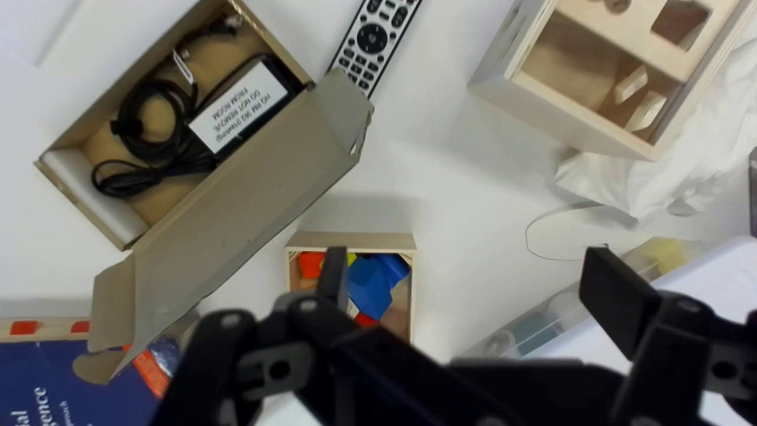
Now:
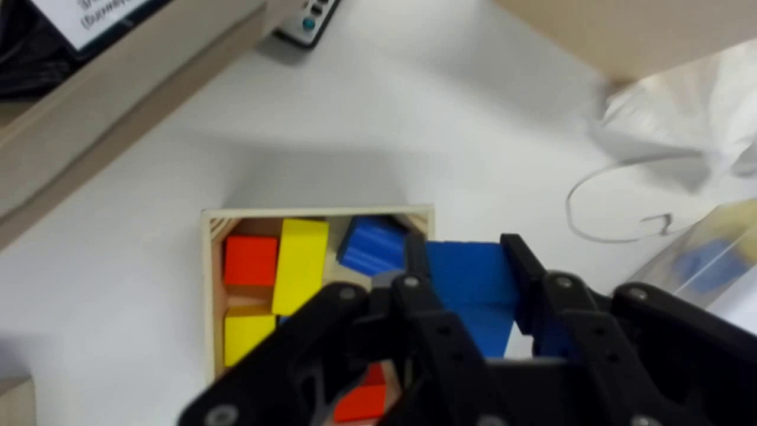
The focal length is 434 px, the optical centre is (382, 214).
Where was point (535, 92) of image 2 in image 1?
[506, 158]
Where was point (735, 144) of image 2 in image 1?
[644, 208]
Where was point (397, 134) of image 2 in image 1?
[405, 188]
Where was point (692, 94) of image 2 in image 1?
[617, 170]
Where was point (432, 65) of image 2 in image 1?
[431, 143]
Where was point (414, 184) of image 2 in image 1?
[416, 220]
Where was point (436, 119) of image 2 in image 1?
[433, 178]
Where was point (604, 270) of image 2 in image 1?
[553, 278]
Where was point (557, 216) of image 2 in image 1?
[517, 242]
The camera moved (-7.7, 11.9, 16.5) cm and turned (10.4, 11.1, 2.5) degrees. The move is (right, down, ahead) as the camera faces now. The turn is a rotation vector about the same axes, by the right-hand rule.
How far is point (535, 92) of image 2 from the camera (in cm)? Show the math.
In image 1: (506, 158)
Lens distortion: small
Corrected for the turn = (506, 158) rotated by (-10.4, -11.1, -2.5) degrees = (417, 235)
Parallax in y = 235 - 92 = 143 px
Pixels from centre = 235 - 214 = 21 px
Depth = (focal length × move down - pixels from centre × move ahead) / parallax = (434 × 11.9 - 21 × 16.5) / 143 = (5164.6 - 346.5) / 143 = 4818.1 / 143 = 33.7 cm
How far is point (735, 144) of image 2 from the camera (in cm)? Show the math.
In image 1: (644, 208)
Lens distortion: small
Corrected for the turn = (644, 208) rotated by (-10.4, -11.1, -2.5) degrees = (543, 276)
Parallax in x = 543 - 735 = -192 px
Pixels from centre = 543 - 382 = 161 px
Depth = (focal length × move right - pixels from centre × move ahead) / parallax = (434 × (-7.7) - 161 × 16.5) / (-192) = (-3341.8 - 2656.5) / (-192) = -5998.3 / (-192) = 31.2 cm
